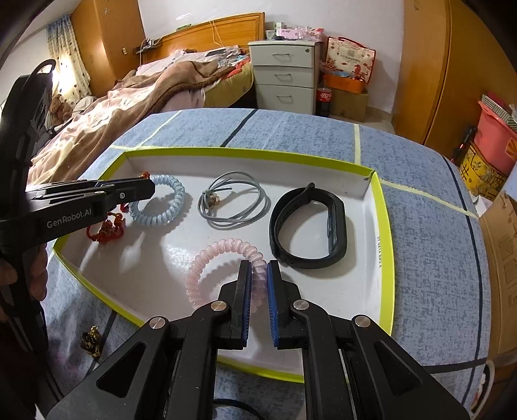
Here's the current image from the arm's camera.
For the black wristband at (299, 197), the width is 5 centimetres.
